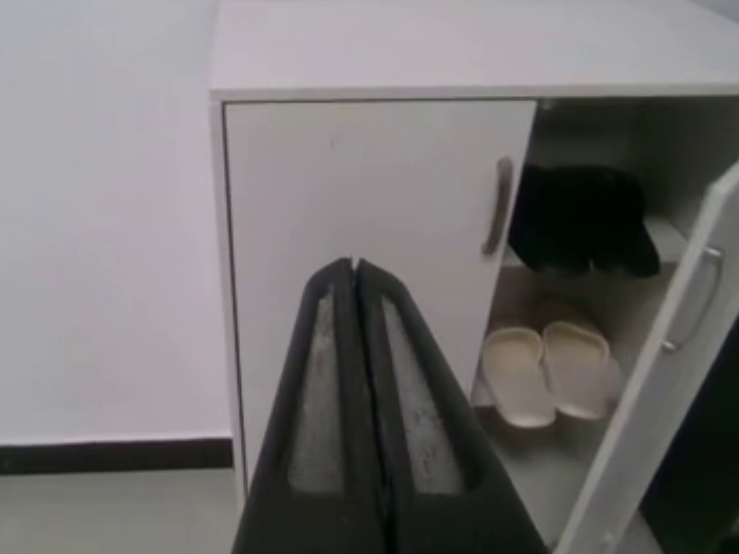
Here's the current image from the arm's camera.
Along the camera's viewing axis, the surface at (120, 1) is 0.600 m out.
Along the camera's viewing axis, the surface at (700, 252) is 0.543 m out.
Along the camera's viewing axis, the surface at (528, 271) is 0.816 m out.
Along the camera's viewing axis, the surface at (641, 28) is 0.579 m out.
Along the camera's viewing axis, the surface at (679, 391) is 0.653 m out.
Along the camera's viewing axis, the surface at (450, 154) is 0.471 m out.
